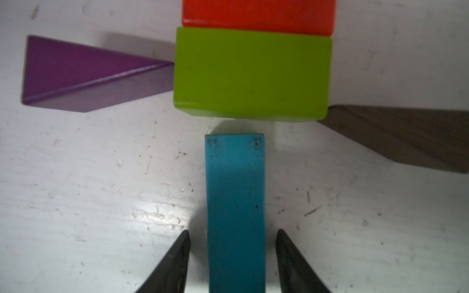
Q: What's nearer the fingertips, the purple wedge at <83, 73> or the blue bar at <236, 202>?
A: The hand is nearer to either the purple wedge at <83, 73> or the blue bar at <236, 202>, and that one is the blue bar.
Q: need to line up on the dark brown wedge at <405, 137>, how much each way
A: For a straight-on approach to the dark brown wedge at <405, 137>, shift the end effector 70mm to the right and 60mm up.
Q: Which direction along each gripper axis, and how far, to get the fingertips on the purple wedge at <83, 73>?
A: The TCP reaches the purple wedge at <83, 73> after a tool-frame translation of 60mm to the left, 82mm up and 6mm forward.
